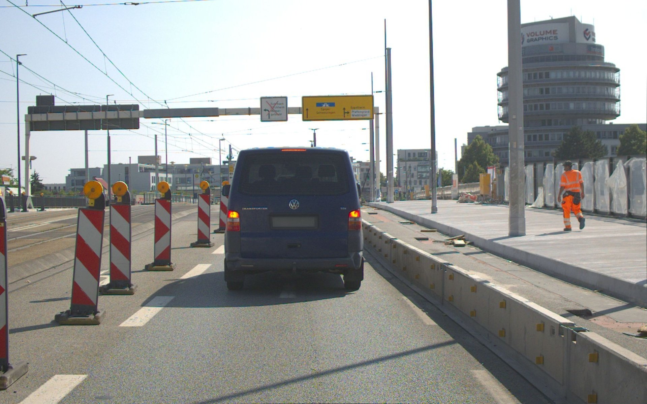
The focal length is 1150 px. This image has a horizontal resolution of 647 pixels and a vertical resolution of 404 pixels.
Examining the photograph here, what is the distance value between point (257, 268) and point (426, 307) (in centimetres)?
227

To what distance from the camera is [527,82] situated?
1058 inches

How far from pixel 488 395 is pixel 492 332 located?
2.69 meters

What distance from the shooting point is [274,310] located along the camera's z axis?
44.0 ft

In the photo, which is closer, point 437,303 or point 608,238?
point 437,303

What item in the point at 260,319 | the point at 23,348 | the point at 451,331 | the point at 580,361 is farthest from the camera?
the point at 260,319

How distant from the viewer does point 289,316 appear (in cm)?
1294

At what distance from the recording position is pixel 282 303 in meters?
14.3

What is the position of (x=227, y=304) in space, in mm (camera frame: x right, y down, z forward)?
(-1160, 1306, 14268)

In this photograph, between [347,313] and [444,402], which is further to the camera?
[347,313]

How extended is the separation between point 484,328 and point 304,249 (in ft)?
13.1

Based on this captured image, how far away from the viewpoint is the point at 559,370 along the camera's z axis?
8.05 metres

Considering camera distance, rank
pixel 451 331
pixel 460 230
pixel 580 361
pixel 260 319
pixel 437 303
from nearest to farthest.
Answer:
pixel 580 361
pixel 451 331
pixel 260 319
pixel 437 303
pixel 460 230

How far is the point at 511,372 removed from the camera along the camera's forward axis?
356 inches

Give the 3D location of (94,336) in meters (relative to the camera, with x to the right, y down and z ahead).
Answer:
(-2.34, 1.42, 11.90)

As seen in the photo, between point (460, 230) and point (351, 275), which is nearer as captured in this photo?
point (351, 275)

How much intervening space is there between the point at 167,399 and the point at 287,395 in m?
0.83

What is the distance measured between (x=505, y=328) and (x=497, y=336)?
0.35 meters

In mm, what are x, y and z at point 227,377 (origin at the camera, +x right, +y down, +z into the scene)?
(-714, 1368, 8837)

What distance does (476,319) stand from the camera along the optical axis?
38.3 ft

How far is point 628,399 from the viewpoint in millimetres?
6414

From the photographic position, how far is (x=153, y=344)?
35.4 feet

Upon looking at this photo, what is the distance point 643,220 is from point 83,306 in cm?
2246
